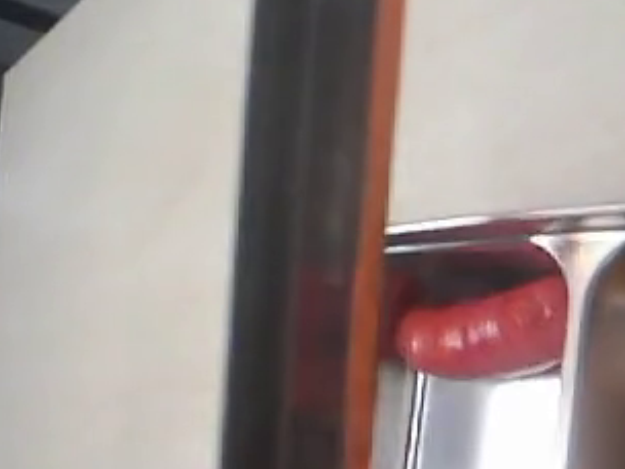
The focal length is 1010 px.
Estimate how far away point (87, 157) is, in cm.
80.3
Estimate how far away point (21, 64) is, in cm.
101.7
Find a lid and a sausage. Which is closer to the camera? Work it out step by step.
Lid: at (301, 177), depth ≈ 7.5 cm
Sausage: at (480, 328), depth ≈ 35.2 cm
Compare the depths: 7.5 < 35.2
Closer: lid
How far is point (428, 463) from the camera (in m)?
0.392
